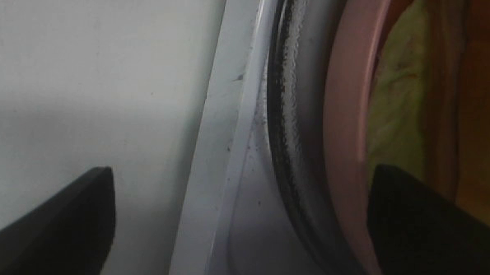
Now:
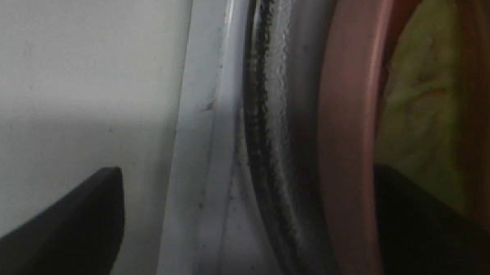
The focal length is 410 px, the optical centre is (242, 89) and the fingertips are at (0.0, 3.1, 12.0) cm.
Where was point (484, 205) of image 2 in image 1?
[434, 163]
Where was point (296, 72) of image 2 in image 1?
[303, 57]
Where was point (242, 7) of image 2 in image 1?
[270, 5]
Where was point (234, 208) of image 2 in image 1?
[250, 156]
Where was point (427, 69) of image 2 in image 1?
[405, 59]
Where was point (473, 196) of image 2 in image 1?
[427, 156]
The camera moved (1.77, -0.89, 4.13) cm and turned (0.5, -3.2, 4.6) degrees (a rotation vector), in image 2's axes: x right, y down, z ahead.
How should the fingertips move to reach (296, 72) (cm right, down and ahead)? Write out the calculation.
Match in image 1: (303, 57)
Lens distortion: small
With the camera's turn undone = (303, 57) rotated by (-0.5, 3.2, -4.6) degrees = (324, 55)
Disparity in x = 324 − 296 = 28 px
Pixels from centre = 324 − 242 = 82 px
Depth = (focal length × move right − pixels from centre × move ahead) / disparity = (410 × 1.77 − 82 × 4.13) / 28 = (725.7 − 338.66) / 28 = 387.04 / 28 = 13.8 cm
Right of the camera = (x − centre x) × depth / focal length = (296 − 242) × 13.8 / 410 = 1.8 cm
Down from the camera = (y − centre y) × depth / focal length = (72 − 89) × 13.8 / 410 = -0.6 cm
From the fingertips = (right, down, depth) − fingertips = (1.8, -0.6, 13.8) − (0.0, 3.1, 12.0) = (1.8, -3.7, 1.8) cm
Would the fingertips close on that exact spot? no
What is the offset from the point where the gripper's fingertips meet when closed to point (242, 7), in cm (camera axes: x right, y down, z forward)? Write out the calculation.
Match in image 1: (270, 5)
Lens distortion: small
With the camera's turn undone = (270, 5) rotated by (-0.5, 3.2, -4.6) degrees = (286, 5)
Disparity in x = 286 − 242 = 44 px
Pixels from centre = 286 − 242 = 44 px
Depth = (focal length × move right − pixels from centre × move ahead) / disparity = (410 × 1.77 − 44 × 4.13) / 44 = (725.7 − 181.72) / 44 = 543.98 / 44 = 12.4 cm
Right of the camera = (x − centre x) × depth / focal length = (242 − 242) × 12.4 / 410 = 0.0 cm
Down from the camera = (y − centre y) × depth / focal length = (7 − 89) × 12.4 / 410 = -2.5 cm
From the fingertips = (right, down, depth) − fingertips = (0.0, -2.5, 12.4) − (0.0, 3.1, 12.0) = (0.0, -5.6, 0.4) cm
Would the fingertips close on that exact spot? no
